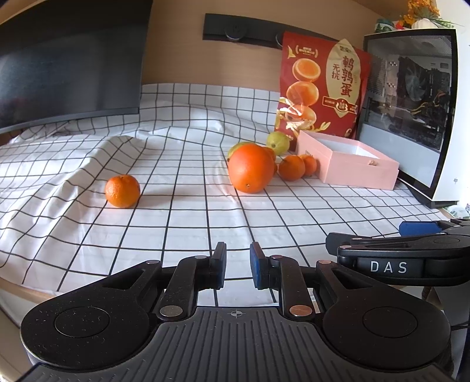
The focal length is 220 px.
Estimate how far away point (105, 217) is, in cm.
24.2
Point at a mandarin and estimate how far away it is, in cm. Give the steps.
Location: (291, 169)
Edges: (291, 155), (291, 181)
Span in the image = 181 - 155 = 26 px
Physical span ≈ 4.8 cm
Depth = focal length · physical span / span in the image = 220 · 4.8 / 26 = 40.6 cm
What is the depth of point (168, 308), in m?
0.060
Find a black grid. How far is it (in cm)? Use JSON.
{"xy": [62, 239], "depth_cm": 18.8}
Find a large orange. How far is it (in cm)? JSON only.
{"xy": [123, 189], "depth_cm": 24.9}
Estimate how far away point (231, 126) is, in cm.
58.1
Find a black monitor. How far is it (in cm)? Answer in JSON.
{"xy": [70, 57], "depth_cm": 35.5}
